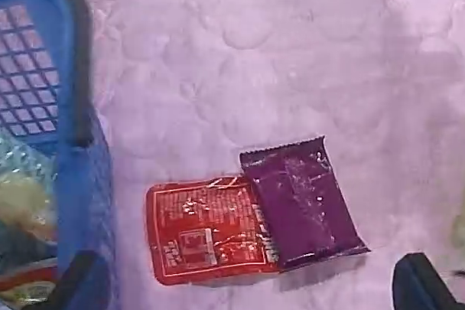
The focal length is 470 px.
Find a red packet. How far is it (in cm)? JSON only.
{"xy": [204, 227], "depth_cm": 26.1}
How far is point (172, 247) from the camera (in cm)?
25.6
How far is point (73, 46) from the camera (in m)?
0.173
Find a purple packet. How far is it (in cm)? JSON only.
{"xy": [294, 179], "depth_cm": 26.6}
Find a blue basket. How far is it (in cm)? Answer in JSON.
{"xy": [4, 44], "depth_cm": 20.2}
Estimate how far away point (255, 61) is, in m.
0.307
